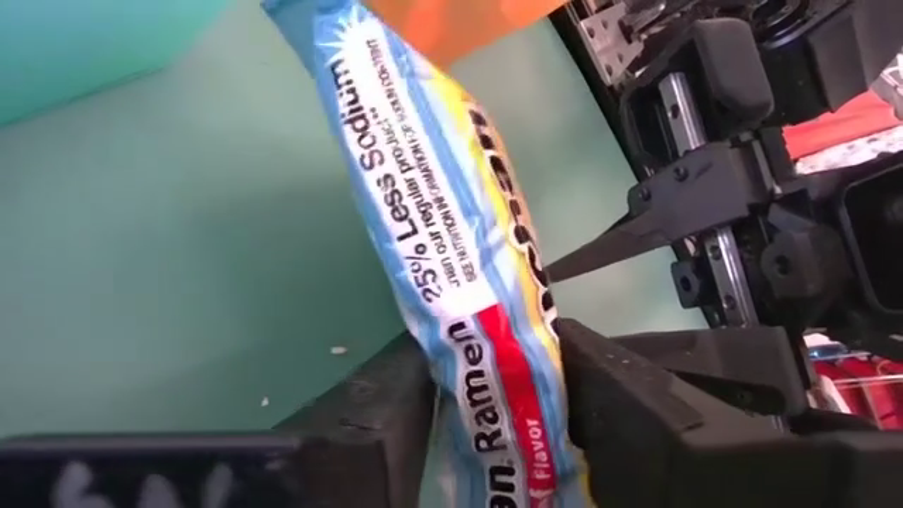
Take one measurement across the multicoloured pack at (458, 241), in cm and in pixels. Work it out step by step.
Actual size ≈ 3.0 cm
Edges: (386, 269), (528, 215)
Apparent size = √((528 − 386)² + (269 − 215)²) = 152 px
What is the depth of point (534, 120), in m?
0.26
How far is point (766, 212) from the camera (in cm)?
16.3
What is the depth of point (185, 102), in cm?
11.9
